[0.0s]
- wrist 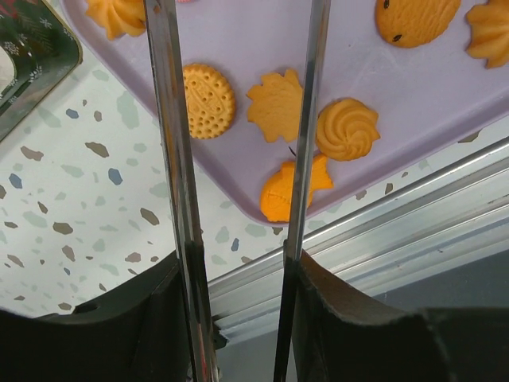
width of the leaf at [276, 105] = 3.1 cm
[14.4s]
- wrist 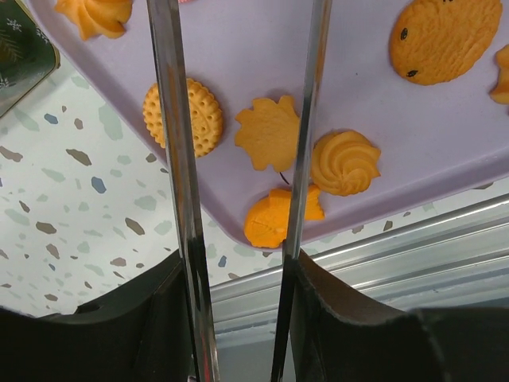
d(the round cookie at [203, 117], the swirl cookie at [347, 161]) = 8.4 cm
